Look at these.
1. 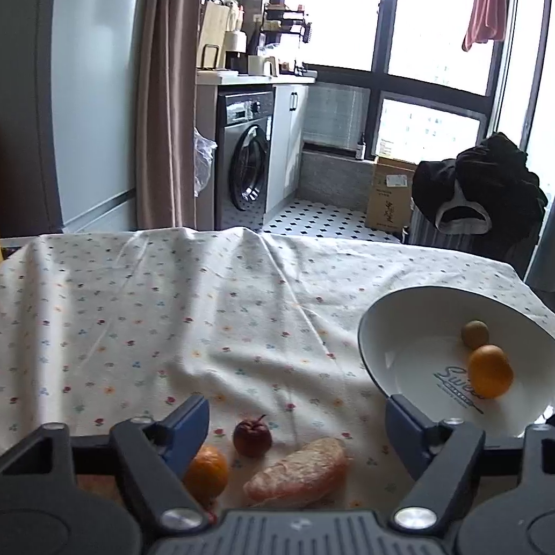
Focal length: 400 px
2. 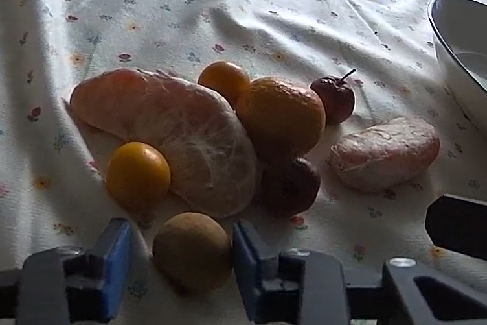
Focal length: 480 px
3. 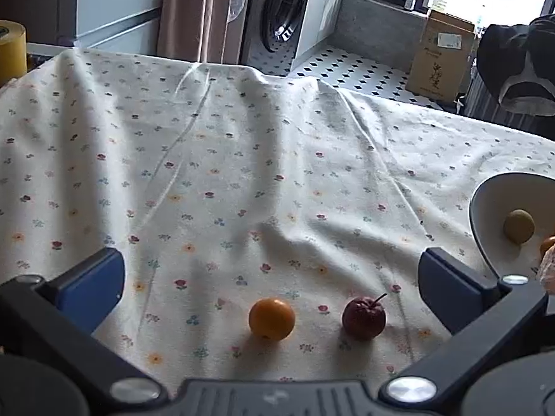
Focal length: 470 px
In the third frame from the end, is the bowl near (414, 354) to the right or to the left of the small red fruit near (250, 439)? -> Right
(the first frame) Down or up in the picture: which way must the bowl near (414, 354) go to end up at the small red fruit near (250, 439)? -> Down
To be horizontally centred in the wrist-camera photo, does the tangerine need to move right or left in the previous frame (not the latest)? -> Right
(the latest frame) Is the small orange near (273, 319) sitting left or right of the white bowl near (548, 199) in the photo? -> Left
